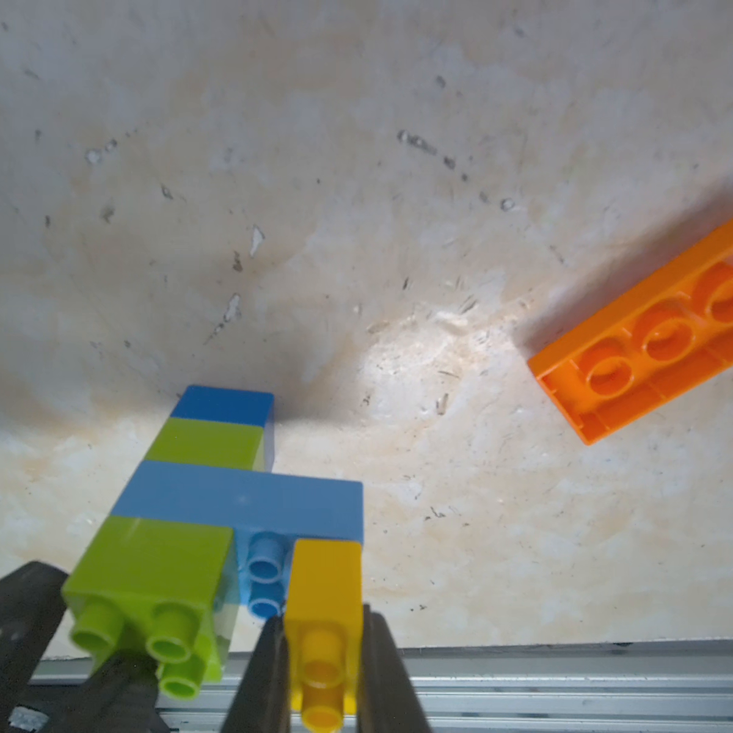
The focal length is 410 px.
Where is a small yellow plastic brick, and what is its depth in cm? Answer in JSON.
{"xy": [325, 614], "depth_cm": 7.4}
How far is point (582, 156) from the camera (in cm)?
10.4
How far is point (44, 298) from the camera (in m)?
0.138
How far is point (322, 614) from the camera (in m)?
0.074
